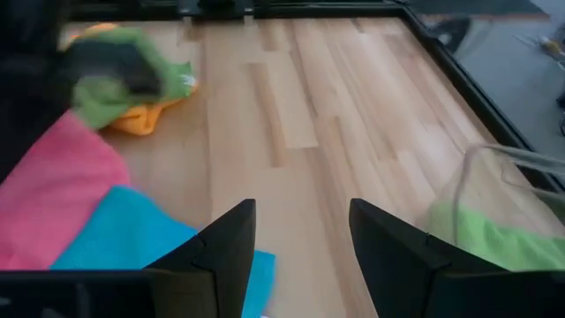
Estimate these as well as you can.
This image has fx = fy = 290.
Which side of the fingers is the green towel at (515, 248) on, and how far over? 208 mm to the right
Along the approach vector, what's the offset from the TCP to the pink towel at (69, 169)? 153 mm
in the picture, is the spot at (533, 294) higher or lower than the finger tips Lower
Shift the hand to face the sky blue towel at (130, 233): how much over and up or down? 138 mm to the left / 87 mm down
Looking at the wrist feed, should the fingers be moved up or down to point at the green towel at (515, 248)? Down
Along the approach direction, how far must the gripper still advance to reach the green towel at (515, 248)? 124 mm
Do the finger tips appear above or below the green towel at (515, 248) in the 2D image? Above
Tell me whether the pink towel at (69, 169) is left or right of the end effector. Left
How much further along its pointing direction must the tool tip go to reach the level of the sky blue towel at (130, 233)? 110 mm
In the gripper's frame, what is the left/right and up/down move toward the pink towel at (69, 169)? 209 mm to the left / 46 mm down
